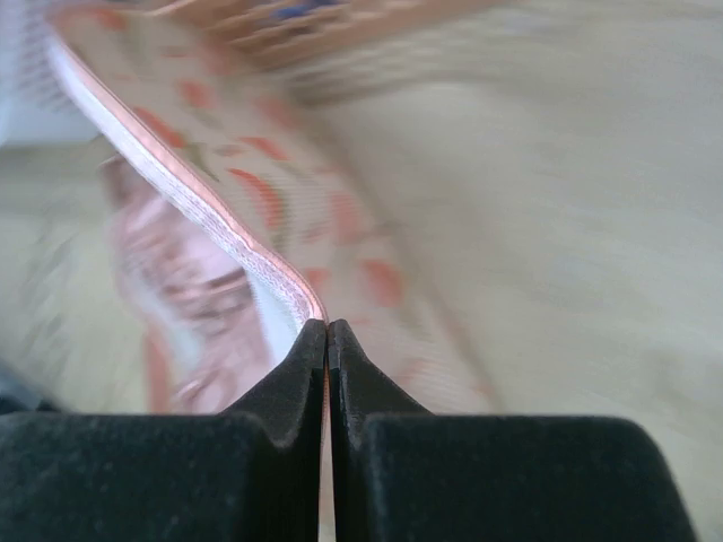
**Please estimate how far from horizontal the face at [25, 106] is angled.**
~66 deg

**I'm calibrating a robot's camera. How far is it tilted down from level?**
~61 deg

